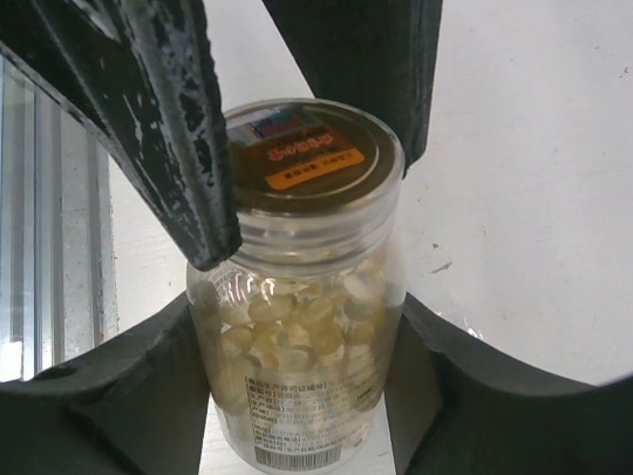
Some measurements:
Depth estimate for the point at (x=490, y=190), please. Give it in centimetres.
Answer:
33.5 centimetres
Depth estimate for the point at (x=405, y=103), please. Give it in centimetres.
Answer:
9.1 centimetres
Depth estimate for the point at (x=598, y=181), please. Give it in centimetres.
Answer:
33.4 centimetres
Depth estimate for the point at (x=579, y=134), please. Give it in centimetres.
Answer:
34.4 centimetres
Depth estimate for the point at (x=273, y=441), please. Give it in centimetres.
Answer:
11.2 centimetres
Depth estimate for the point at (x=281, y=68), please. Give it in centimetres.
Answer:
36.8 centimetres
